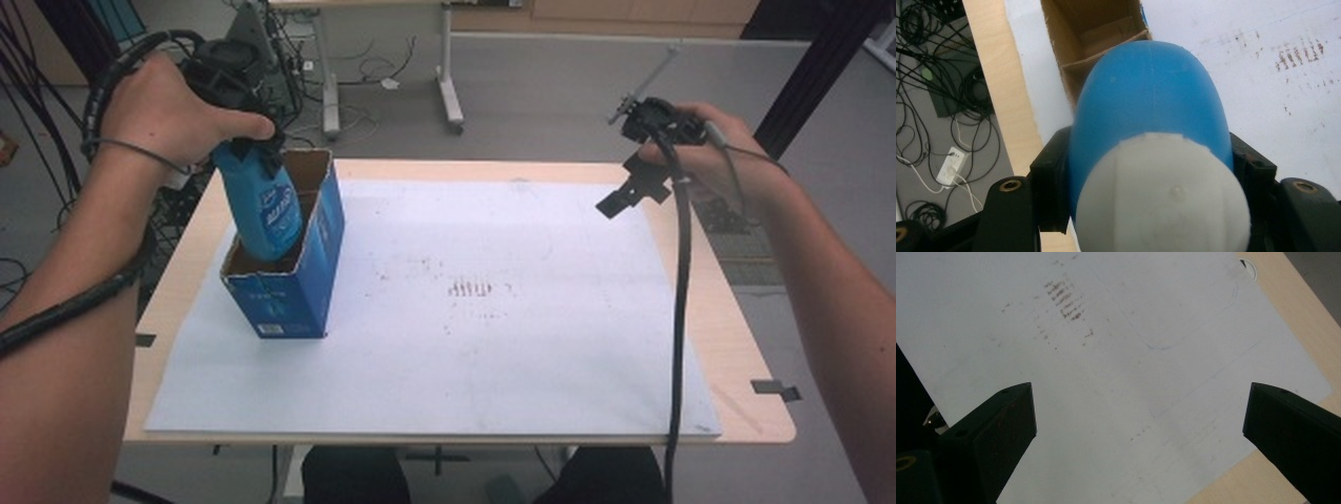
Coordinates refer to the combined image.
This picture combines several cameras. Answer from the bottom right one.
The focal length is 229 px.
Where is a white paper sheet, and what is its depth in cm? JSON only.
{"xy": [1117, 382], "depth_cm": 33.7}
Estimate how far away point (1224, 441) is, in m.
0.335
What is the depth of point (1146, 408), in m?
0.335
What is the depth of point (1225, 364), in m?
0.345
